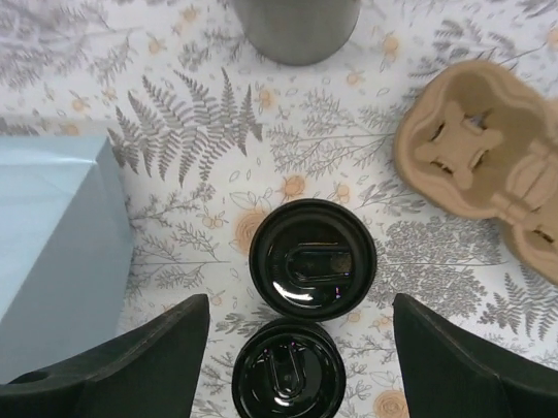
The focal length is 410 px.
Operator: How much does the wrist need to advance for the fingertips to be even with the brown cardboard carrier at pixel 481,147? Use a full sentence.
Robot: For the fingertips to be even with the brown cardboard carrier at pixel 481,147, the arm must advance 204 millimeters.
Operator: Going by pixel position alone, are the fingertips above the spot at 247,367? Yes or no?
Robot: Yes.
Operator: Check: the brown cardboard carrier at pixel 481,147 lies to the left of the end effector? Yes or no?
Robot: No.
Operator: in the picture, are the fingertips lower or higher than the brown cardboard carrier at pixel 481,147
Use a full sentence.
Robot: In the picture, the fingertips appear lower than the brown cardboard carrier at pixel 481,147.
